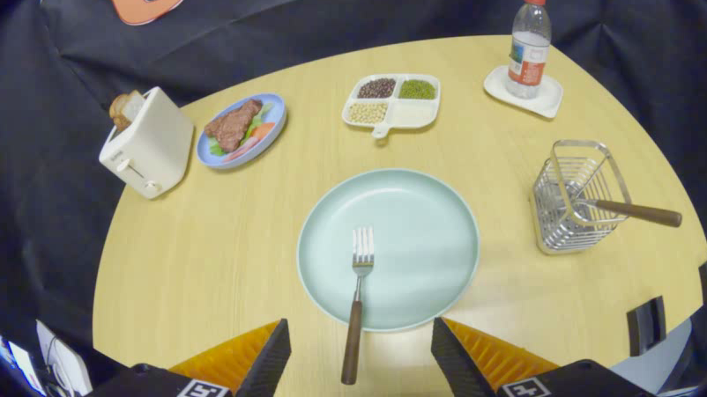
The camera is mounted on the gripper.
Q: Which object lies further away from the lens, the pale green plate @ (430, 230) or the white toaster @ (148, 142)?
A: white toaster
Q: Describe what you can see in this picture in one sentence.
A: A light wooden table holds a pale green plate with a fork on it, a white toaster with bread, a plate of meat, a divided dish of beans and grains, a bottle on a small white dish, and a wire basket with a wooden-handled utensil, with your gripper fingers at the bottom edge.
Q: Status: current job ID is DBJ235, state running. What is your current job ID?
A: The current job ID is DBJ235.
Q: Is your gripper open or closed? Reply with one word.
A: Open
